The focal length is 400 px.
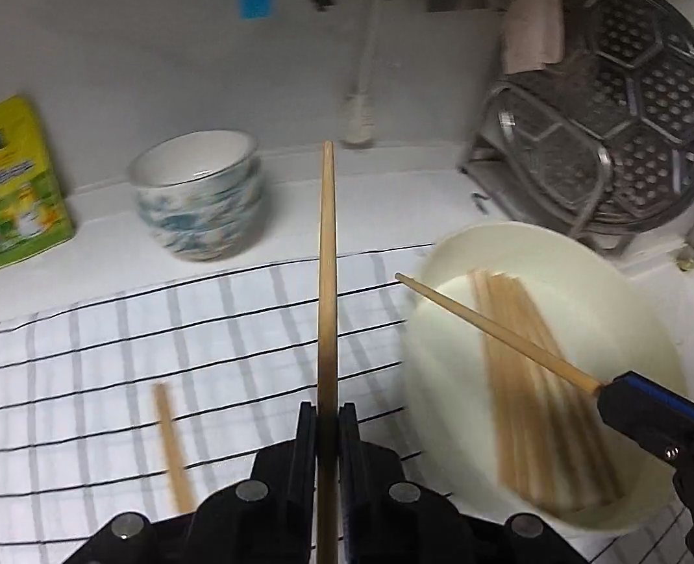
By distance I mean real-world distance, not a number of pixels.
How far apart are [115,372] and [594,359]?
1.417 feet

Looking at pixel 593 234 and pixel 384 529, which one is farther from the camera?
pixel 593 234

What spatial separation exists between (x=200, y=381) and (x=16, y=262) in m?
0.28

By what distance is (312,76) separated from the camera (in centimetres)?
39.8

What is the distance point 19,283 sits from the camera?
314 millimetres

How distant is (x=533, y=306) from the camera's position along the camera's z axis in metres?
0.36

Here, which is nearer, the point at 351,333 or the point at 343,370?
the point at 343,370

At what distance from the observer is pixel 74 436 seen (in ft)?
0.75

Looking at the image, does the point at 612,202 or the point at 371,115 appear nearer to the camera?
the point at 612,202

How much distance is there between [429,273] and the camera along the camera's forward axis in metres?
0.32

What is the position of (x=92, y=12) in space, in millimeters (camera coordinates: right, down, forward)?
(-226, -256, 246)

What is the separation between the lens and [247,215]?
13.50 inches

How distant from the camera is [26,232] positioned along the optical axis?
0.32 m

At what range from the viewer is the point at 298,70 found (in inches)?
15.19

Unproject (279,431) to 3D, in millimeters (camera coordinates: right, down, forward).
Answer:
(-48, 107, 268)

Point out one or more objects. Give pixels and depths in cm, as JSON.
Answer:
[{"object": "wooden chopstick", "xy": [328, 282], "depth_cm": 15.0}, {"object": "yellow-green pouch", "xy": [10, 185], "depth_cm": 29.3}, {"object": "metal steamer rack", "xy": [620, 107], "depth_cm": 32.9}, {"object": "checked cloth", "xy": [68, 399], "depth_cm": 24.6}, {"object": "cream bowl", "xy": [646, 347], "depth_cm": 31.5}]

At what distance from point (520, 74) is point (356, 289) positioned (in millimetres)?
361

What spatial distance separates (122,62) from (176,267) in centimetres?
21.8
